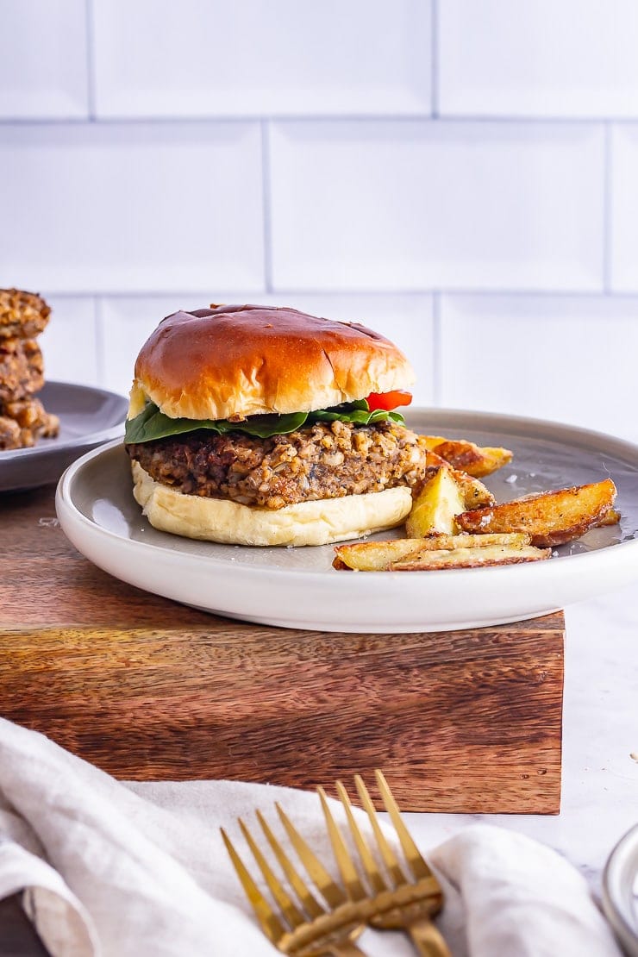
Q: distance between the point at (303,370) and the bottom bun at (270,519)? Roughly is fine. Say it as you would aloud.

Six centimetres.

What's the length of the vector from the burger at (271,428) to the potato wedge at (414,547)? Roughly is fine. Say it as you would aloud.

Nine centimetres.

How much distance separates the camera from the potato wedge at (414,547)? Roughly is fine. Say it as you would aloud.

Fifty-eight centimetres.

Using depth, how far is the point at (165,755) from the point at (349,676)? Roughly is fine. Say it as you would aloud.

Seven centimetres.

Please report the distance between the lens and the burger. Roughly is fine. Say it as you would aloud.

Sixty-three centimetres.

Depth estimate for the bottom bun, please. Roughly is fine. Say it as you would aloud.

Sixty-two centimetres.

